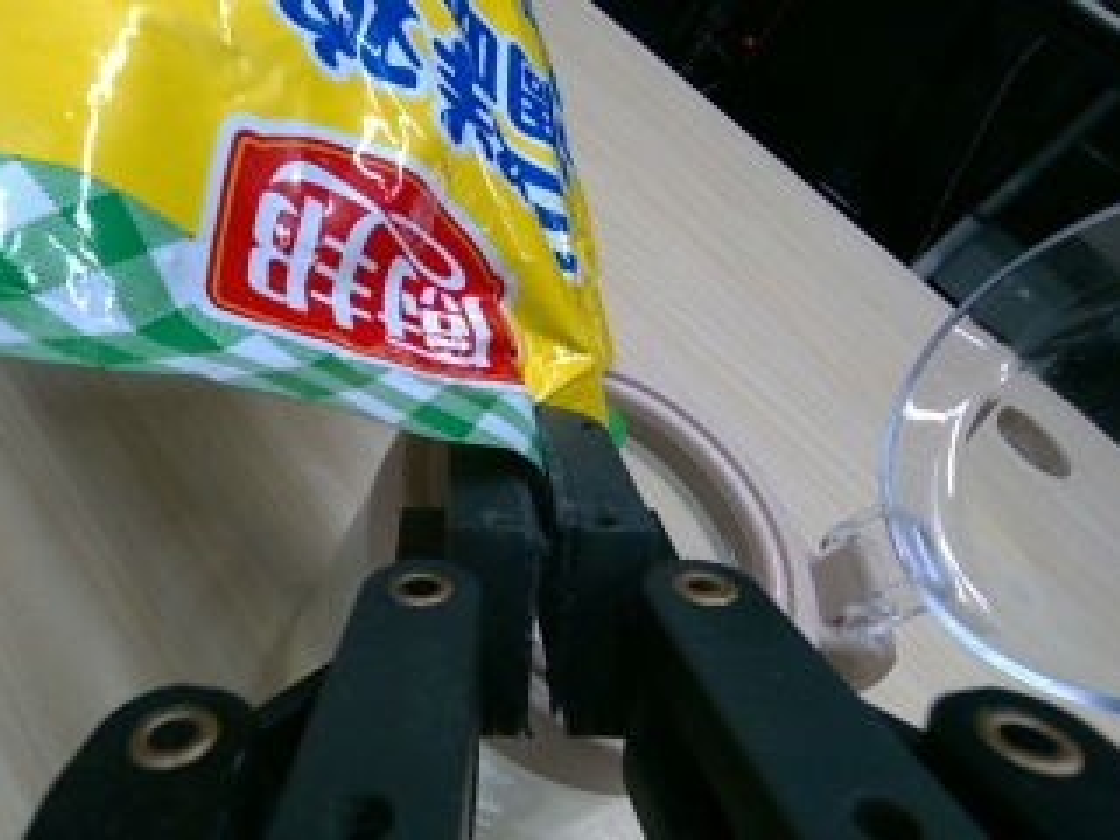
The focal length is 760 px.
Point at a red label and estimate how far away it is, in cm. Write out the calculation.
Position in the image: (348, 264)
Endpoints: (347, 349), (402, 168)
Span in the image = √((402 − 347)² + (349 − 168)²) = 189 px
Actual span ≈ 2.1 cm
Depth = focal length × actual span / span in the image = 760 × 2.1 / 189 = 8.4 cm
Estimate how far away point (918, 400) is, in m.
0.14
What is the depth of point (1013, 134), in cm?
143.0
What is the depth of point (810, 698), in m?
0.06
